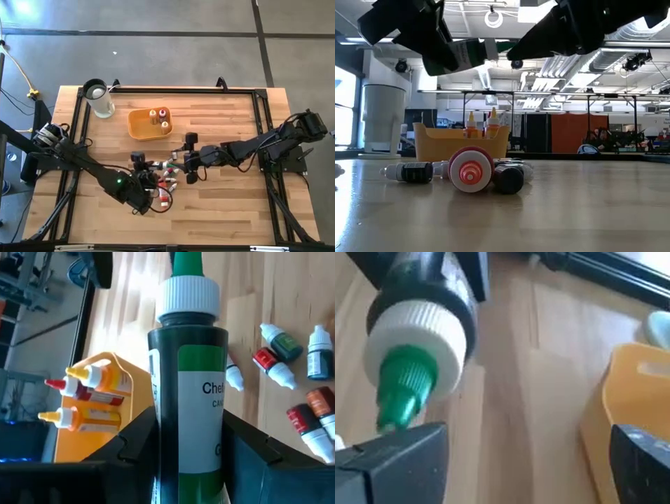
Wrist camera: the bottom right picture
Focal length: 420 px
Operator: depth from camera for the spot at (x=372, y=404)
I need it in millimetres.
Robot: 296 mm
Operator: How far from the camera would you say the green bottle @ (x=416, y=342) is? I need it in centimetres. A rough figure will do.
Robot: 11 cm
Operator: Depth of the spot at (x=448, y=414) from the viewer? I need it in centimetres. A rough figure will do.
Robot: 32 cm
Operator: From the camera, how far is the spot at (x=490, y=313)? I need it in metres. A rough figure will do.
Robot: 0.42 m
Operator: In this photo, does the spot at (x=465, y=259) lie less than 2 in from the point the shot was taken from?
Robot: no
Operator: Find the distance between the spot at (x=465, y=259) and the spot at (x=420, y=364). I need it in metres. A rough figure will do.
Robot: 0.06 m
